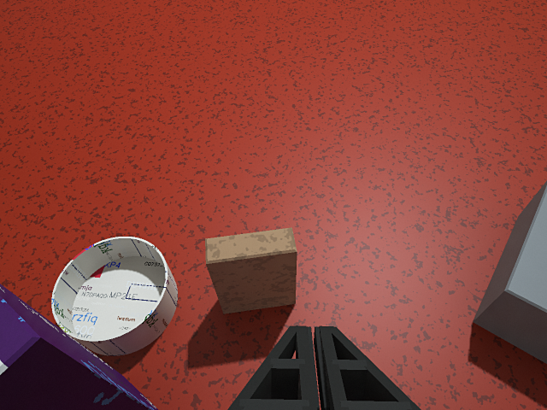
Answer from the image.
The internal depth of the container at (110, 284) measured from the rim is 0.017 metres.
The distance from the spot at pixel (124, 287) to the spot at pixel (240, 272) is 0.073 metres.
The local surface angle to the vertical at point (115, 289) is 90°.
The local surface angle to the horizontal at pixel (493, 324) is 90°.
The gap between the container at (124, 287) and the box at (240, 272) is 0.022 metres.
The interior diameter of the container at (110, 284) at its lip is 0.050 metres.
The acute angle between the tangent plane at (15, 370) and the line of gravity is 0°.
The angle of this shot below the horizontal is 52°.
